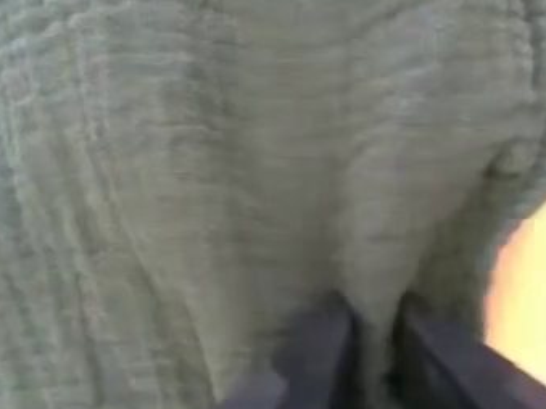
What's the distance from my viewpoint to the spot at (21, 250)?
4.7 in
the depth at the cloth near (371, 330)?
3.9 in
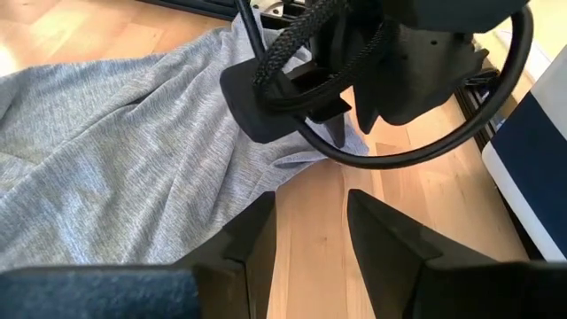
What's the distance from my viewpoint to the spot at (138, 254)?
8.2 in
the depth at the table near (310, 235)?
9.9 in
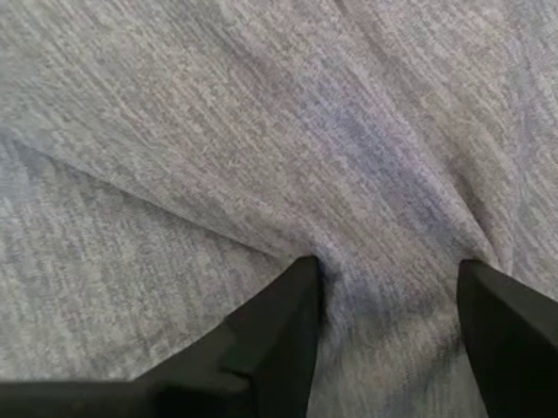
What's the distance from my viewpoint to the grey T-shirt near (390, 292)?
3.9 in
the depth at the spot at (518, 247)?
3.9 in
